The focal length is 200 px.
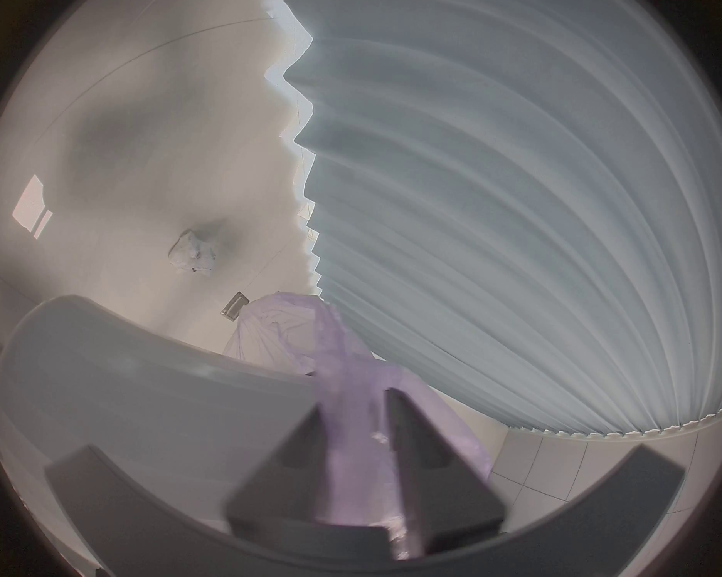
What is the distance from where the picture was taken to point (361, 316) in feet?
4.612

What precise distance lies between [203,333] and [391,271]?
778mm

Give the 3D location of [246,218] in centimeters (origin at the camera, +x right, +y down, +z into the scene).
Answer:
(-37.0, -22.7, 57.4)

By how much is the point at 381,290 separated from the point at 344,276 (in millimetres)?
246

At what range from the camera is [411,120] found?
37.6 cm

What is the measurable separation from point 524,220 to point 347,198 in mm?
537

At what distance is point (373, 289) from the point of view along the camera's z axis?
104.4cm

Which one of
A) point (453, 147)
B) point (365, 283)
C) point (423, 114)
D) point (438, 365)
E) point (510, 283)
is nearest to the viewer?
point (423, 114)

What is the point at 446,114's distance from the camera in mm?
276

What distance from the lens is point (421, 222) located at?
581mm

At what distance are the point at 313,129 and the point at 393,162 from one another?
0.930 ft

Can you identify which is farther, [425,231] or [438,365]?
[438,365]

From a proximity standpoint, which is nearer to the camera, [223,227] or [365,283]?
[223,227]

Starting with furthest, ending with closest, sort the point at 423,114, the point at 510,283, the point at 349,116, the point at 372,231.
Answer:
1. the point at 372,231
2. the point at 510,283
3. the point at 349,116
4. the point at 423,114

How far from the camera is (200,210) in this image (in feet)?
1.348

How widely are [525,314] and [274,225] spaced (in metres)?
0.974

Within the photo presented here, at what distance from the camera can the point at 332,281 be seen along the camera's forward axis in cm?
126.8

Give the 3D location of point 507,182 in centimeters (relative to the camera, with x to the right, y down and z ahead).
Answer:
(33.3, -24.2, 36.1)

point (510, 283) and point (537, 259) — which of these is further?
point (510, 283)

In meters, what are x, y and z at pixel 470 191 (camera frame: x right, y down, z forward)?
(0.266, -0.236, 0.420)

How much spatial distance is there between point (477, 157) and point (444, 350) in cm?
102.2

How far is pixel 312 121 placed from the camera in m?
0.503

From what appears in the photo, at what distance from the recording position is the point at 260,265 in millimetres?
765
